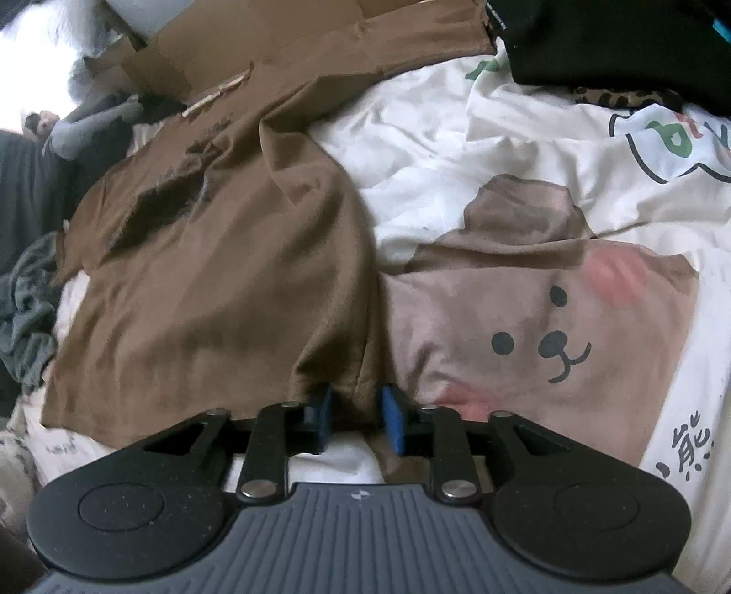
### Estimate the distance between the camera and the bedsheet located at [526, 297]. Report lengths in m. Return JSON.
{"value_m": 0.149}

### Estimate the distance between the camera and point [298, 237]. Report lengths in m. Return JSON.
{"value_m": 0.195}

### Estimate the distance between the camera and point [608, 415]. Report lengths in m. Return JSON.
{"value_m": 0.115}

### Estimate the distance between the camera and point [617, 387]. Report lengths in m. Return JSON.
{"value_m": 0.118}

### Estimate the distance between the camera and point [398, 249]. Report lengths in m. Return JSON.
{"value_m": 0.181}

